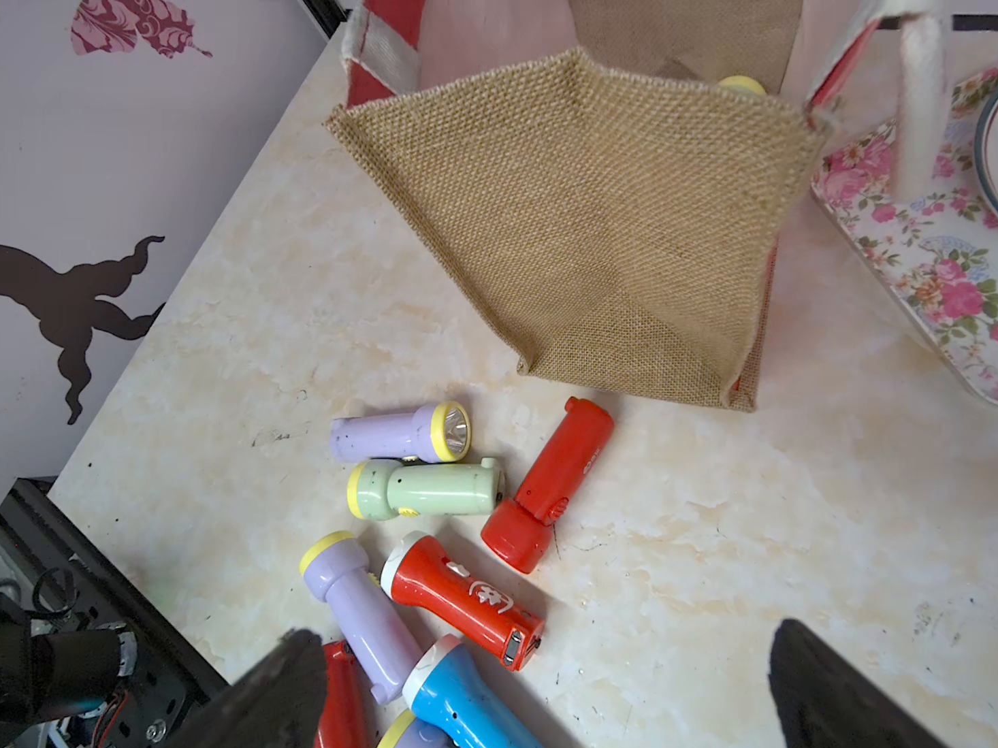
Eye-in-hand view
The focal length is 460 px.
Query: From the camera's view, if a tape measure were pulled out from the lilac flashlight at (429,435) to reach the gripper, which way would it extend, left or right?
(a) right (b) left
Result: (a)
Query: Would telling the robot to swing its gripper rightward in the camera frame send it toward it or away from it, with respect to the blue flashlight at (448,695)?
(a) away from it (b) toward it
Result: (a)
